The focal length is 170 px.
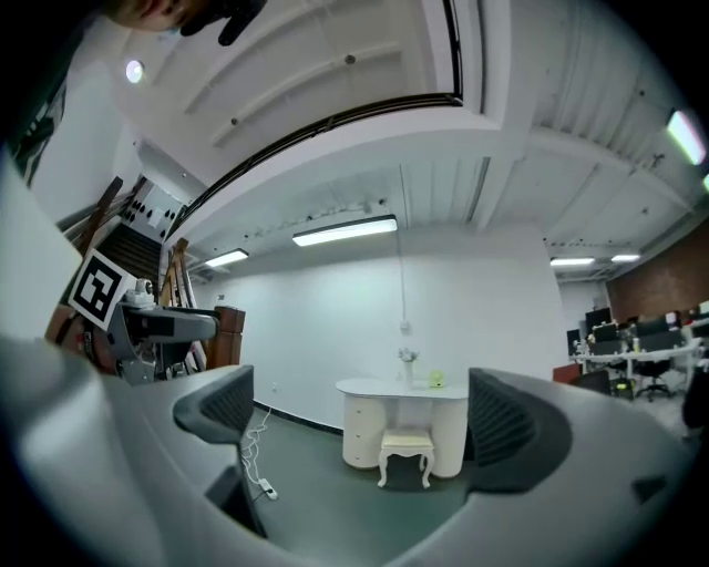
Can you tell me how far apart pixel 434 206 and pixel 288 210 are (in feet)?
5.560

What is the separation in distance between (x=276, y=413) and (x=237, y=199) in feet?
8.557

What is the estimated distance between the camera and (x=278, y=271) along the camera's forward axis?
2.582 metres

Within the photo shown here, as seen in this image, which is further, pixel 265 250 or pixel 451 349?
pixel 265 250

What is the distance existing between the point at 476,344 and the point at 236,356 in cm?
203.6

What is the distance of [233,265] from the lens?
10.352ft

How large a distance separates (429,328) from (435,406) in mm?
782

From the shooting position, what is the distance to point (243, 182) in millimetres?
1332

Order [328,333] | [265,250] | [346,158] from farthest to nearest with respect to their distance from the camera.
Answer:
[265,250] > [328,333] > [346,158]

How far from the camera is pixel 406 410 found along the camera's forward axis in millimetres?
1439

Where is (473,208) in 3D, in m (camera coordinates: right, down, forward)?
(1.361, -0.883, 1.619)

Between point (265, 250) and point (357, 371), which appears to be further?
point (265, 250)

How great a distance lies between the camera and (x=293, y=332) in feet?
7.010

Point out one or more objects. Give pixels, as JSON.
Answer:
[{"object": "stool", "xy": [407, 450]}]

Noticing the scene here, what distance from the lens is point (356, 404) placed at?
1.142 metres

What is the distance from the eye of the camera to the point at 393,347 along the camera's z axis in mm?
1691

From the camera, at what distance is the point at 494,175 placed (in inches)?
41.68

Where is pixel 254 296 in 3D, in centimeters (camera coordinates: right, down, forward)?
(-175.1, 20.0, 260.8)
